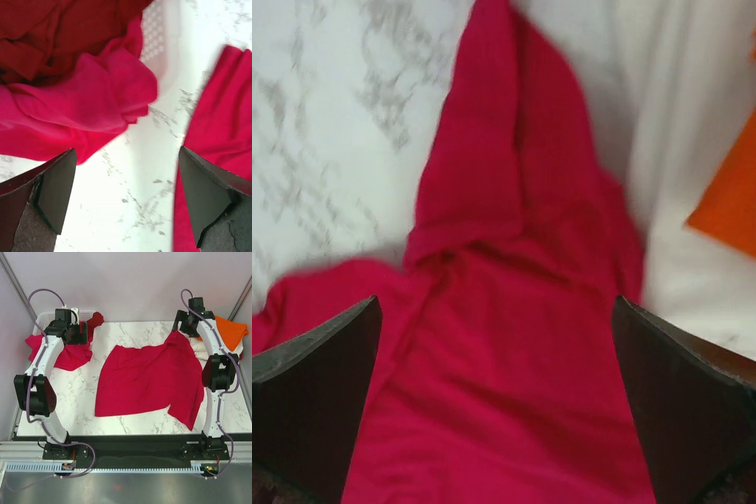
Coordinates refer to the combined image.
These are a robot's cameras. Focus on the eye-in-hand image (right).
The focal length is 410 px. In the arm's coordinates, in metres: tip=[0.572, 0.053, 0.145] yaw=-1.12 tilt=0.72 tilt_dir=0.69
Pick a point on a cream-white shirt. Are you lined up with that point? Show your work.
Cream-white shirt: at (670, 126)
Spot straight below the gripper: (535, 253)
Error right in the image ≈ 0.066 m
Error up in the image ≈ 0.069 m
Image right, in the arm's axes = (cos(yaw), sin(yaw)) = (cos(-1.12), sin(-1.12)) = (0.436, -0.900)
Image up, in the arm's axes = (-sin(yaw), cos(yaw)) = (0.900, 0.436)
Move = error right × image right + error up × image up = 0.066 × (0.436, -0.900) + 0.069 × (0.900, 0.436) = (0.091, -0.029) m
New position = tip + move = (0.572, 0.053) + (0.091, -0.029) = (0.663, 0.024) m
Length of the move = √(0.091² + (-0.029)²) = 0.096 m
Lined up (within 0.02 m)? 0.096 ≥ 0.02, so no
